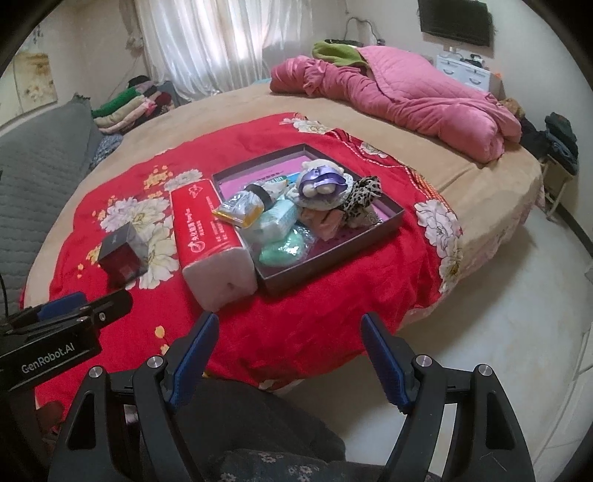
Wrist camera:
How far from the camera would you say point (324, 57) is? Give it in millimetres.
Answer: ~855 millimetres
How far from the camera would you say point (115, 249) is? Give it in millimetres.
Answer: ~293 millimetres
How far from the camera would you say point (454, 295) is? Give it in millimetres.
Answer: ~717 millimetres
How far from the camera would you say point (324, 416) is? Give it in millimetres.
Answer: ~562 millimetres
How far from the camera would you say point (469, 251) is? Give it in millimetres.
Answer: ~347 millimetres
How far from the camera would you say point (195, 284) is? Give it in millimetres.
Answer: ~230 millimetres
